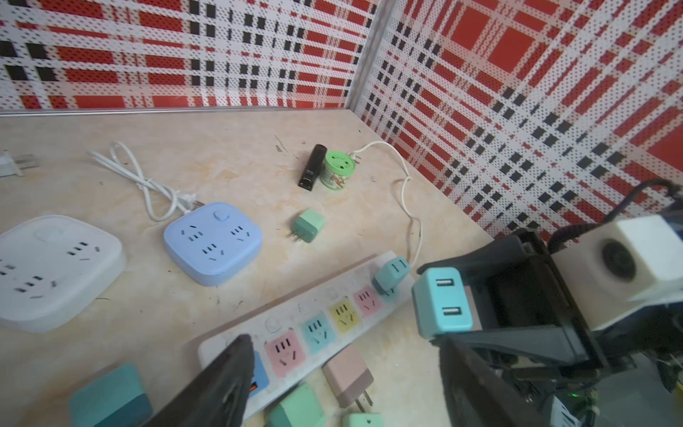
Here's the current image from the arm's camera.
Q: Picture-wise, is the power strip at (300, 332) up or down from the blue charger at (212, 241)?
A: Down.
Q: Looking across the image horizontally, which side of the gripper fingers is the blue charger on?
A: Left.
Q: As seen in the picture, which way should the gripper move horizontally to close the gap between itself and the teal plug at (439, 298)?
A: Right.
Q: The teal plug is fixed in place; which horizontal direction should the power strip be shifted to reach it?
A: Right.
